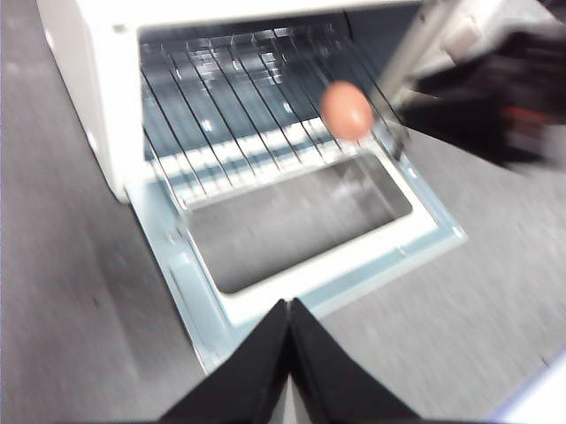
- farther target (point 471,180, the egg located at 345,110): point 471,180
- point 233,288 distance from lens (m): 0.367
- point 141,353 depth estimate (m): 0.318
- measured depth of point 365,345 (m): 0.375
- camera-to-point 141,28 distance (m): 0.219
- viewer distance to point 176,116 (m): 0.425
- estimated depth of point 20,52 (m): 0.430
